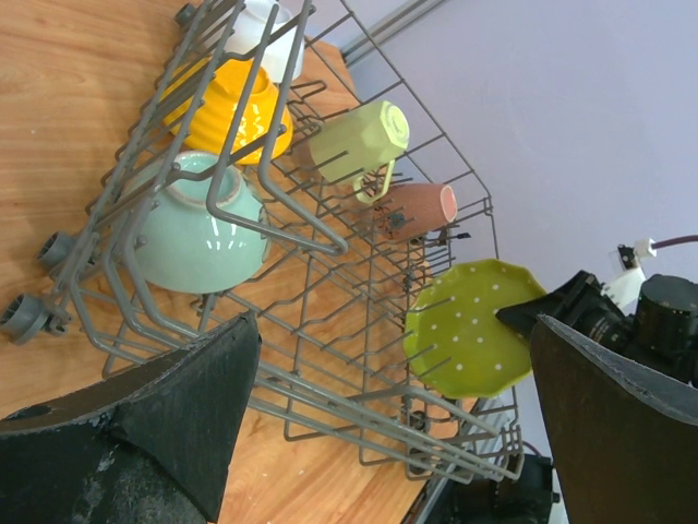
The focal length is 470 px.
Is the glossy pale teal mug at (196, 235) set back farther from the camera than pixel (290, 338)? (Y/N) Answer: N
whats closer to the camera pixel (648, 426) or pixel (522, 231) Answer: pixel (648, 426)
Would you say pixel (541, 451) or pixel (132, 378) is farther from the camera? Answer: pixel (541, 451)
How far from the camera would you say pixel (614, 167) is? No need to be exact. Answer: ~747 mm
